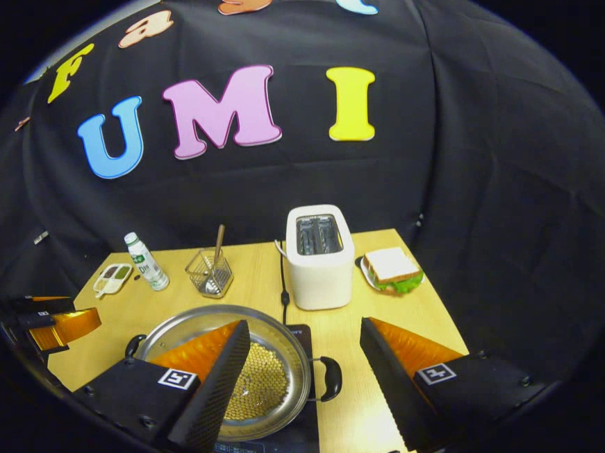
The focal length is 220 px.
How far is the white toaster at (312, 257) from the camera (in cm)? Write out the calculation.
Actual span ≈ 12.2 cm
Edges: (286, 261), (354, 253)
Span in pixels = √((354 − 286)² + (261 − 253)²) = 68 px
Depth = focal length × actual span / span in pixels = 220 × 12.2 / 68 = 39.5 cm
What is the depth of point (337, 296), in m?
0.427
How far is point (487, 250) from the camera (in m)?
0.630
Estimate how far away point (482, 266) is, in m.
0.659
